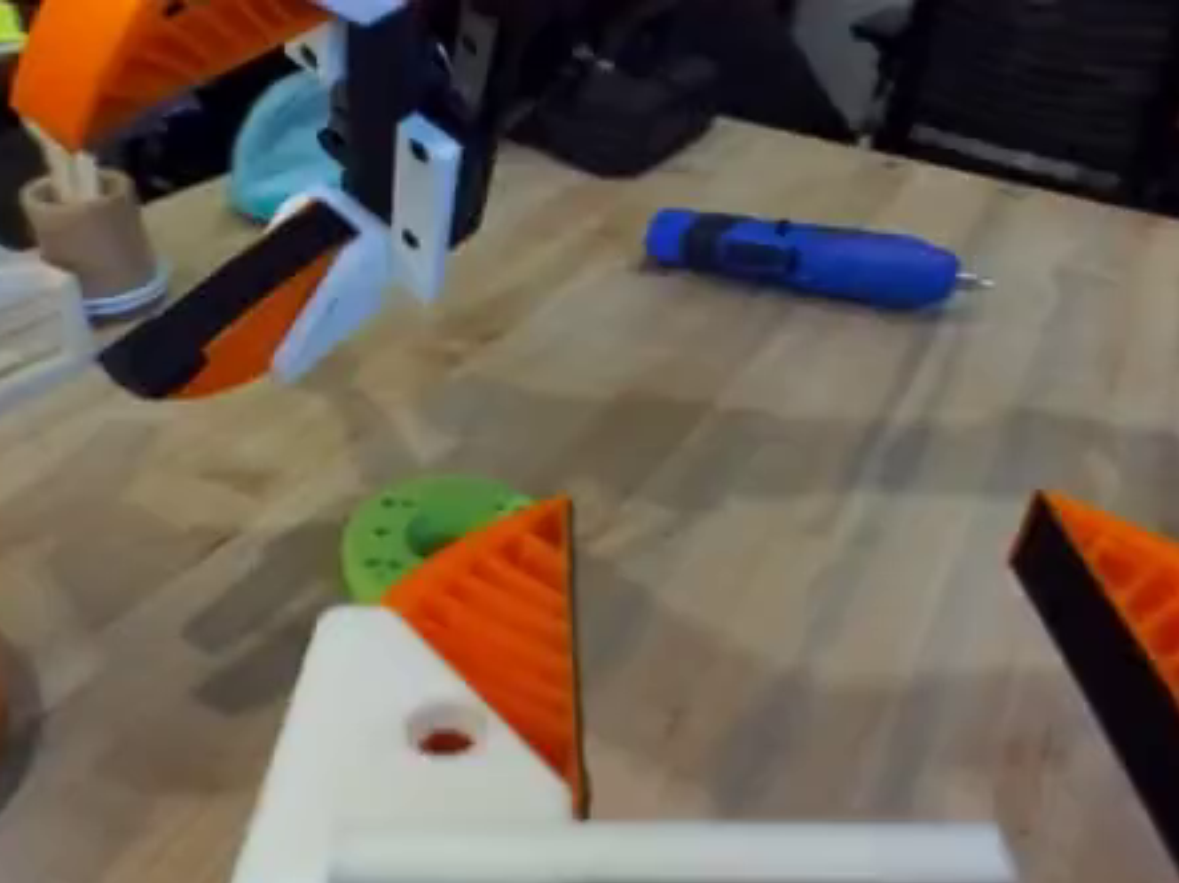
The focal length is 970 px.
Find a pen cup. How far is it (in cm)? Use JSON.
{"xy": [94, 238], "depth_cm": 54.0}
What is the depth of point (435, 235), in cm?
30.9
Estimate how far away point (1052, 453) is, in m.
0.524
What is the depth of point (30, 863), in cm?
30.1
